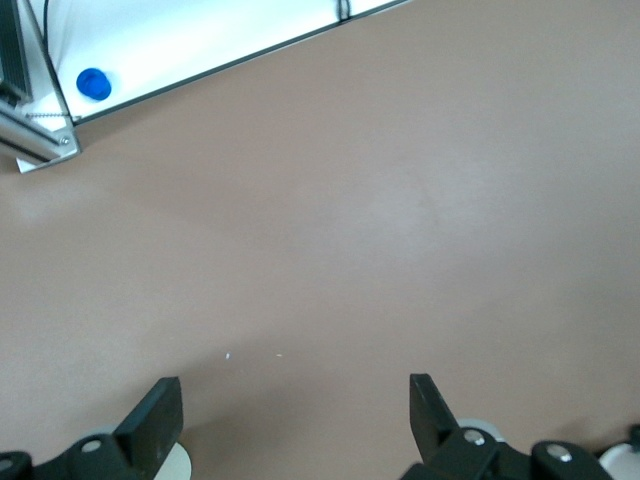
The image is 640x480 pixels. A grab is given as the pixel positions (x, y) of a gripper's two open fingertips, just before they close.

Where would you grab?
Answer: [[82, 103], [113, 71]]

